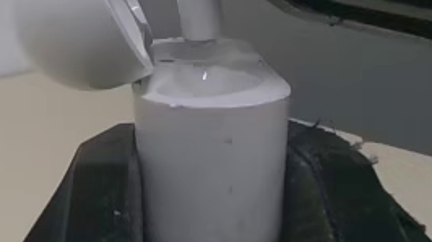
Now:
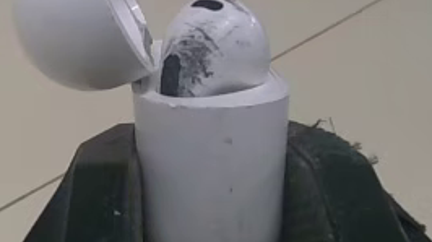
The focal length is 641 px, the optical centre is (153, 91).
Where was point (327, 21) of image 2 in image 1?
hidden
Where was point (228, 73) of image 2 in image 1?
moved
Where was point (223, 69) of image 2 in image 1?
moved
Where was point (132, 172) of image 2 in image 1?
on the gripper
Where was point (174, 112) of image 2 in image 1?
moved
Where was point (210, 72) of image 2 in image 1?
moved
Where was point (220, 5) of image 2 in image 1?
moved
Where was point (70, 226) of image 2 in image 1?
on the gripper
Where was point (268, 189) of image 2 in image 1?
on the gripper
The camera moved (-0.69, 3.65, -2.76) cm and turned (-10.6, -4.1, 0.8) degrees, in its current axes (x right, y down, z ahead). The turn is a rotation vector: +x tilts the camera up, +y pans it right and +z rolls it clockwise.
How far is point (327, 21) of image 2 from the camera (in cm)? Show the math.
Same point in image 1: hidden, so can't triangulate
Estimated depth ≈ 50.6 cm
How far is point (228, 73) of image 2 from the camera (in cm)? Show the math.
Same point in image 1: it moved, so can't triangulate
Estimated depth ≈ 7.6 cm
